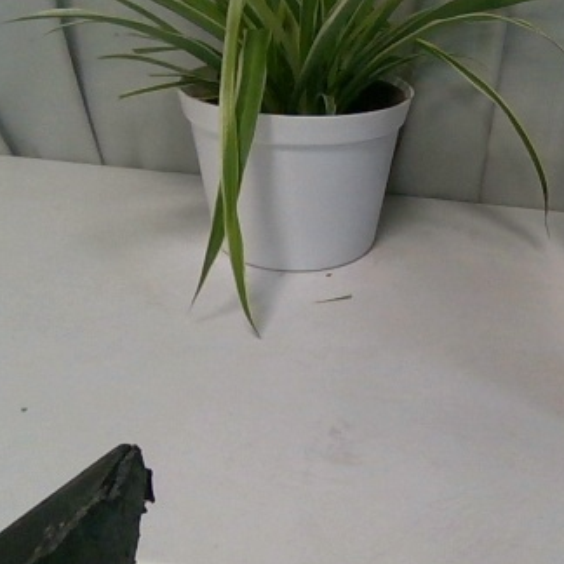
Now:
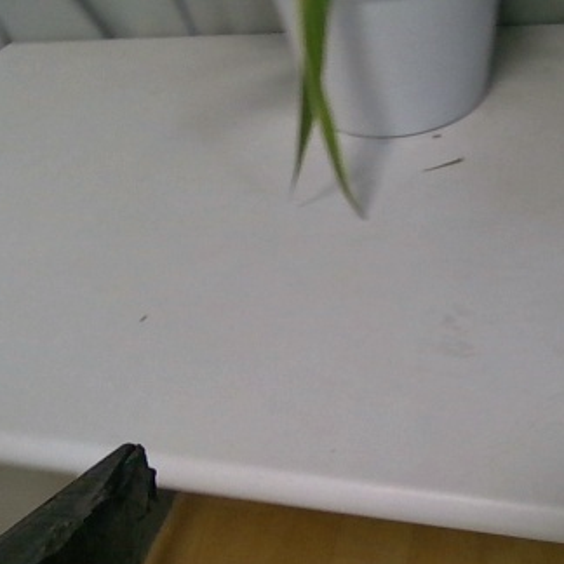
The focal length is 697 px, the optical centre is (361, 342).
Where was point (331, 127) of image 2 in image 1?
[240, 249]
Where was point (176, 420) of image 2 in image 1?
hidden
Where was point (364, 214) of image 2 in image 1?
[259, 334]
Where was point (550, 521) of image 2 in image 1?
out of view
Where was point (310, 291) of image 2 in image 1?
[202, 397]
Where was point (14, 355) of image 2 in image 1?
out of view
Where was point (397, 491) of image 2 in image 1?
out of view
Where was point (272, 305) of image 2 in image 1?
[162, 407]
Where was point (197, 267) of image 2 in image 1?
[87, 366]
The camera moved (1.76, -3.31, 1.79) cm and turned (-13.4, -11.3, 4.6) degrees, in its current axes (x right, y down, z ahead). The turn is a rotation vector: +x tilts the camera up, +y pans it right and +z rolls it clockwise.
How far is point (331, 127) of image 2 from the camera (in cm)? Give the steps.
Same point in image 1: (240, 249)
Lens distortion: small
Corrected for the turn = (240, 249) rotated by (13.4, 11.3, -4.6) degrees = (362, 82)
Shift in y = 82 - 127 = -45 px
Pixels from centre = 82 - 342 = -260 px
Depth = (focal length * move down - pixels from centre * move ahead) / shift = (697 * (-3.31) - (-260) * 1.79) / (-45) = (-2307.07 - (-465.4)) / (-45) = -1841.67 / (-45) = 40.9 cm
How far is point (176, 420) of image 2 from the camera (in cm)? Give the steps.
Same point in image 1: hidden, so can't triangulate
Depth: about 36.9 cm
